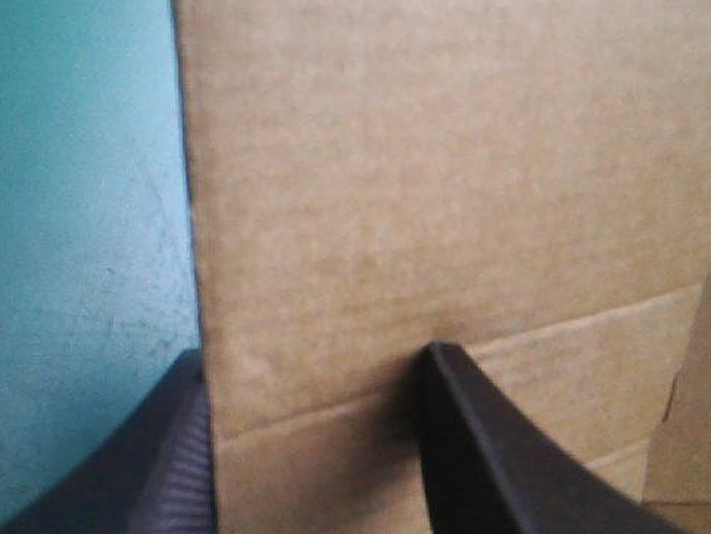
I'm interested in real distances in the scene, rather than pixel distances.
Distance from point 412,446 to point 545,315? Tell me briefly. 0.032m or so.
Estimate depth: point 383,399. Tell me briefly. It's about 0.117m away.
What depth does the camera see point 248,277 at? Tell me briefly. Looks like 0.095m.
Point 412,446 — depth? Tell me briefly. Around 0.125m.
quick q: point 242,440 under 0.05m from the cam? Nope
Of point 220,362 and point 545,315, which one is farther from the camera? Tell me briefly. Point 545,315 is more distant.
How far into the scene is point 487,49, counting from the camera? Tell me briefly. It's 0.099m away.
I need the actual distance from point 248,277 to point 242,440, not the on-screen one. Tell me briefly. It's about 0.025m.
